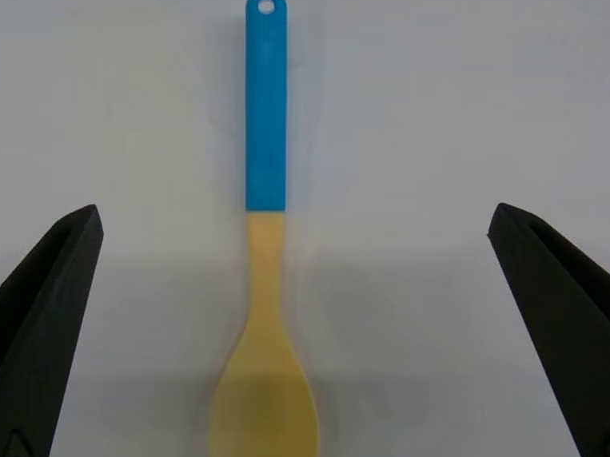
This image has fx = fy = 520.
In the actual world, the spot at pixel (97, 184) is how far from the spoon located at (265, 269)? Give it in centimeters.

7.3 centimeters.

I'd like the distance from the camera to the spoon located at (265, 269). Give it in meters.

0.191 meters.

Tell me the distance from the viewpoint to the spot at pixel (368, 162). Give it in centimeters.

20.2 centimeters.

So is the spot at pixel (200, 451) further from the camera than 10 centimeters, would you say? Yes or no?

Yes.

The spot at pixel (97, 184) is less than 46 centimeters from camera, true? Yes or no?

Yes.

